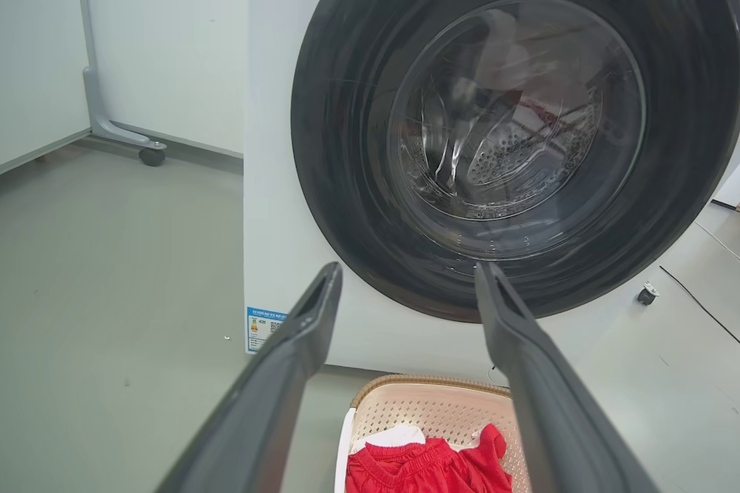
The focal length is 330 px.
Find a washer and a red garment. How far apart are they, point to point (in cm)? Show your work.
Washer: at (503, 132), depth ~ 41.3 cm
Red garment: at (417, 468), depth ~ 45.6 cm
Gap in the image plane ~ 46.3 cm
Depth gap = 45.6 - 41.3 = 4.3 cm
Total distance = sqrt(gap in the image plane**2 + depth gap**2) = sqrt(46.3**2 + 4.3**2) = 46.5 cm
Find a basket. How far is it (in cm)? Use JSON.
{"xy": [448, 406], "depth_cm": 50.8}
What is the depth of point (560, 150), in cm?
42.1
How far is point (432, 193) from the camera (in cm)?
44.6
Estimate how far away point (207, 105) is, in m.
1.065
